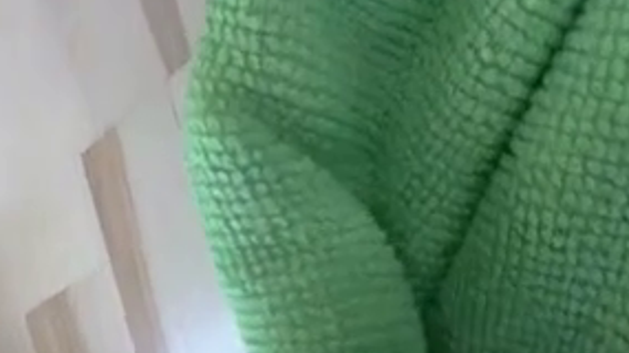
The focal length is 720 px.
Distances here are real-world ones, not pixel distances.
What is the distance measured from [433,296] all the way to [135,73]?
85mm

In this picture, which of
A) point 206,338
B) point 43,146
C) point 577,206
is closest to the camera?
point 577,206

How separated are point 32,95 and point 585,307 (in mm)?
144

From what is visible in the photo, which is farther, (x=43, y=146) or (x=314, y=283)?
(x=43, y=146)

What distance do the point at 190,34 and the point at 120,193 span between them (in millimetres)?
40

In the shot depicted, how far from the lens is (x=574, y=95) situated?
9.1 cm

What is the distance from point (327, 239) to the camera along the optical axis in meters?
0.094

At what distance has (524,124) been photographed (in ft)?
0.312

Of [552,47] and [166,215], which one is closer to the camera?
[552,47]

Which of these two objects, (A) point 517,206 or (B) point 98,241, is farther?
(B) point 98,241

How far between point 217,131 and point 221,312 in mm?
53

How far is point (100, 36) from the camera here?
0.162 meters

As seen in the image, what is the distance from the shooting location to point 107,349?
0.162 metres

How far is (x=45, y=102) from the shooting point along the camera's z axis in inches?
6.93

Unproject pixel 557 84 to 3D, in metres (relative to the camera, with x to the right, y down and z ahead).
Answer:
(0.030, -0.011, 0.093)

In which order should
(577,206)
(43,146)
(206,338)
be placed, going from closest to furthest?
1. (577,206)
2. (206,338)
3. (43,146)

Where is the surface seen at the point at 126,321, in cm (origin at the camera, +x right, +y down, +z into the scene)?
(-4.3, 3.3, 15.7)

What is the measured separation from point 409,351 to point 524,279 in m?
0.018

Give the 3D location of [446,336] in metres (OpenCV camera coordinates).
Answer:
(0.019, 0.023, 0.101)

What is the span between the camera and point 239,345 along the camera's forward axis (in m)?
0.135

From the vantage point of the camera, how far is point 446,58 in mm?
99

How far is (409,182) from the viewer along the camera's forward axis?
0.102m
